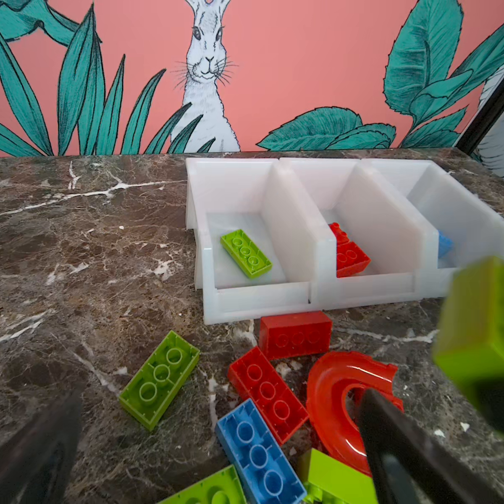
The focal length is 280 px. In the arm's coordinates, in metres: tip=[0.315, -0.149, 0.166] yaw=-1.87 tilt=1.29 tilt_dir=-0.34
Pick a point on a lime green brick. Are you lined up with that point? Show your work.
Lime green brick: pixel (245, 253)
Where the gripper would land if it went straight down: (188, 488)
Offset right in the picture: about 0.056 m
Offset up in the picture: about 0.209 m
Picture right, in the arm's axes = (cos(yaw), sin(yaw)) = (cos(-1.87), sin(-1.87)) = (-0.295, -0.956)
Picture up, in the arm's axes = (-sin(yaw), cos(yaw)) = (0.956, -0.295)
Move = offset right * picture right + offset up * picture up = 0.056 * (-0.295, -0.956) + 0.209 * (0.956, -0.295) = (0.183, -0.115) m
Target = tip + move = (0.315, -0.149) + (0.183, -0.115) = (0.498, -0.264) m
Distance to move = sqrt(0.183^2 + (-0.115)^2) = 0.216 m
Lined up (within 0.02 m)? 0.216 >= 0.02, so no
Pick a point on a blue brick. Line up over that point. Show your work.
Blue brick: pixel (271, 481)
Where the gripper would land if it went straight down: (188, 488)
Offset right in the picture: about 0.057 m
Offset up in the picture: about 0.003 m
Picture right, in the arm's axes = (cos(yaw), sin(yaw)) = (cos(-1.87), sin(-1.87)) = (-0.295, -0.956)
Picture up, in the arm's axes = (-sin(yaw), cos(yaw)) = (0.956, -0.295)
Move = offset right * picture right + offset up * picture up = 0.057 * (-0.295, -0.956) + 0.003 * (0.956, -0.295) = (-0.014, -0.055) m
Target = tip + move = (0.315, -0.149) + (-0.014, -0.055) = (0.301, -0.204) m
Distance to move = sqrt((-0.014)^2 + (-0.055)^2) = 0.057 m
Lined up before moving (within 0.02 m)? 0.057 >= 0.02, so no
